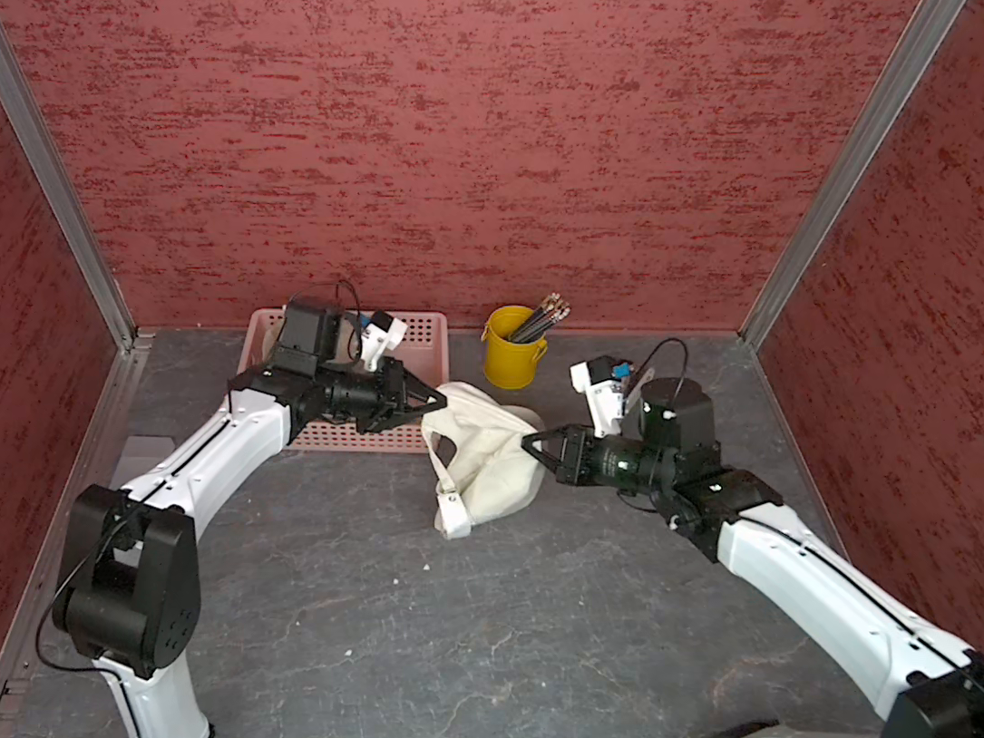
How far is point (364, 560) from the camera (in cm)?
94.9
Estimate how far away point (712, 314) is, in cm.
124.4
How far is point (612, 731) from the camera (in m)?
0.807
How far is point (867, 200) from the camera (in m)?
0.973
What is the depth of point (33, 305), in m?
0.976
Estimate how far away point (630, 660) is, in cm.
86.2
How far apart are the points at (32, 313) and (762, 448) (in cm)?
116.3
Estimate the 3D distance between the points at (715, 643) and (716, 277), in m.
0.633
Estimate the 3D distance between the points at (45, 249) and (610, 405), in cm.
86.7
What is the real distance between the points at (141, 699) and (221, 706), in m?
0.308
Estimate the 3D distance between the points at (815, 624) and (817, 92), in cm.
77.3
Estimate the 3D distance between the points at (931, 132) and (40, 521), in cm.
136.3
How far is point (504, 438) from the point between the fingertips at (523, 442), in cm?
2.8
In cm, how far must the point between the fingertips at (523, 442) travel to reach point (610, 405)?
12.3
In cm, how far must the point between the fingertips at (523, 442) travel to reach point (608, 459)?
12.5
